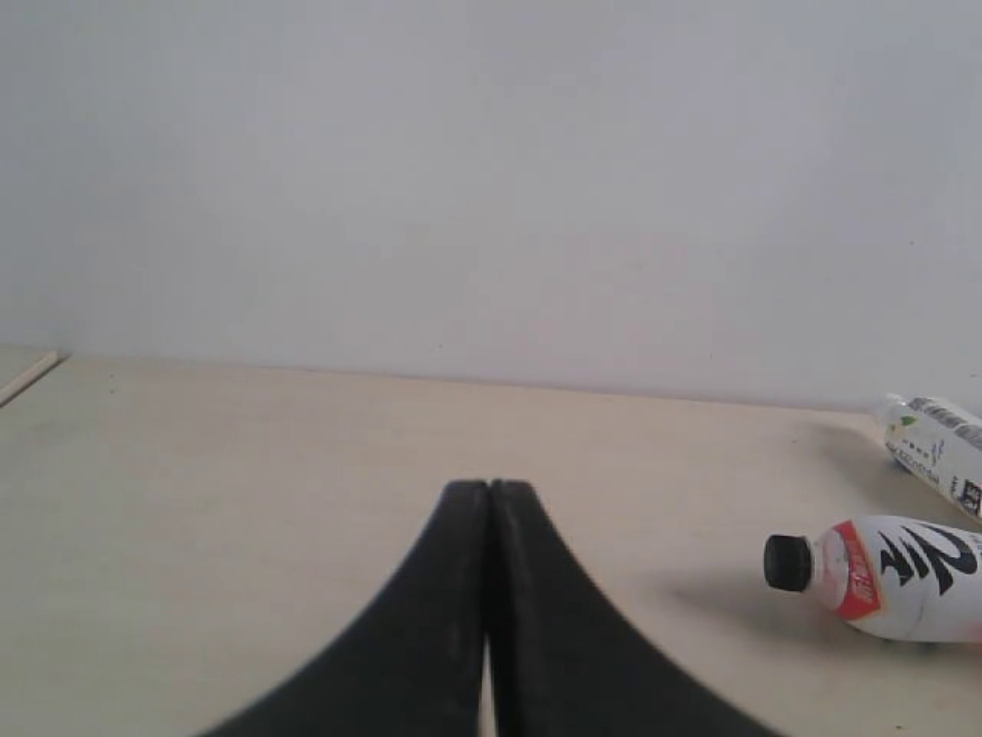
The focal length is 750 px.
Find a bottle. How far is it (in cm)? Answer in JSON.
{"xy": [898, 576], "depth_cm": 39.2}
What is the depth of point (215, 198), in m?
0.649
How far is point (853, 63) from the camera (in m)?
0.585
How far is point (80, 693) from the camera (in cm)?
36.8
